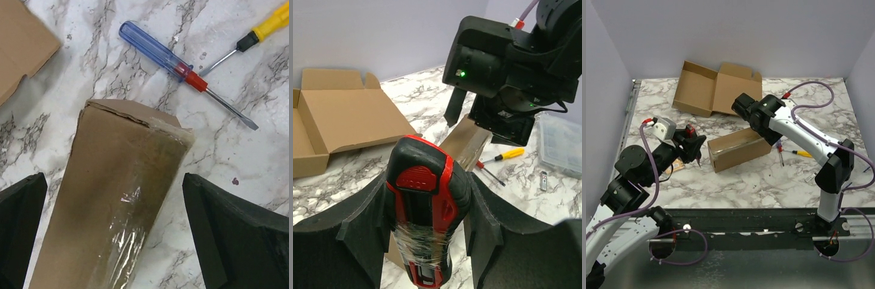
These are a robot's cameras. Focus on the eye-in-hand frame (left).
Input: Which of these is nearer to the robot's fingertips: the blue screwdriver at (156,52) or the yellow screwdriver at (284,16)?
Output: the blue screwdriver
